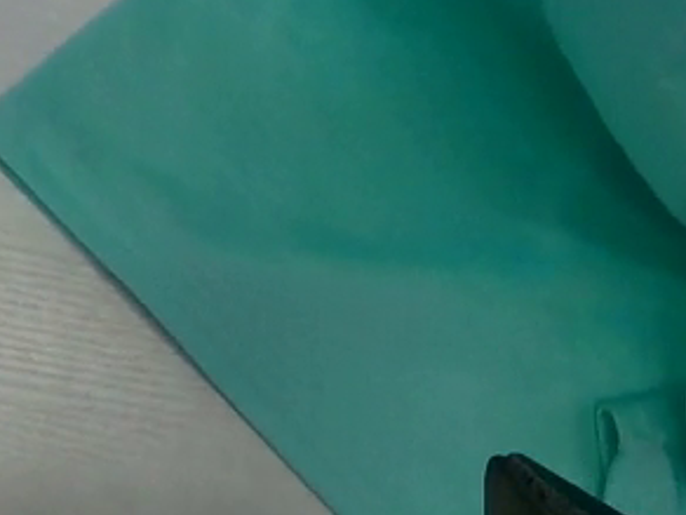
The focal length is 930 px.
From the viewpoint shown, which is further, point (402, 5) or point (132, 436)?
point (402, 5)

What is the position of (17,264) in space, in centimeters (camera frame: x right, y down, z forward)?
(-9.0, 0.2, 25.0)

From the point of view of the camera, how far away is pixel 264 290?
27.1 centimetres

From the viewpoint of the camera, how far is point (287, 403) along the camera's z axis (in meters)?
0.268

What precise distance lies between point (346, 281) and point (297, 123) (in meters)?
0.050

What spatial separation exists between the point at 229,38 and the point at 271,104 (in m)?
0.023

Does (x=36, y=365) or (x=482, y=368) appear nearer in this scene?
(x=36, y=365)

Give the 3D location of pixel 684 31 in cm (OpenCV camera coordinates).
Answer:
(8.5, -5.5, 24.5)

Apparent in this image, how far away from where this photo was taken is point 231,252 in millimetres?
270

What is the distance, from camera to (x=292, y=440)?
26.6cm

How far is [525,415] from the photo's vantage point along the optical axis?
29.3 cm

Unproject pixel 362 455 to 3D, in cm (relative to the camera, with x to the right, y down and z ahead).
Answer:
(0.6, 5.9, 27.2)

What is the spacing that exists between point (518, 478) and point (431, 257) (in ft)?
0.530

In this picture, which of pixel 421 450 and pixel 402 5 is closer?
pixel 421 450

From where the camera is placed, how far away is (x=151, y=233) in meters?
0.263

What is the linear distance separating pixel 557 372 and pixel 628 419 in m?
0.028

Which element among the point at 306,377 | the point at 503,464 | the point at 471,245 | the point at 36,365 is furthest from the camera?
the point at 471,245

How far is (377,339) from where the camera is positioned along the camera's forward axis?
0.281 meters

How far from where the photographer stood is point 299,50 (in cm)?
28.9

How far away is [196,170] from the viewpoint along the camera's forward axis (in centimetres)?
27.1

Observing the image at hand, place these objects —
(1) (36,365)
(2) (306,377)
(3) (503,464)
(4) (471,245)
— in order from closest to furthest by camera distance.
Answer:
(3) (503,464), (1) (36,365), (2) (306,377), (4) (471,245)

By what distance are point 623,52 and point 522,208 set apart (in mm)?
64
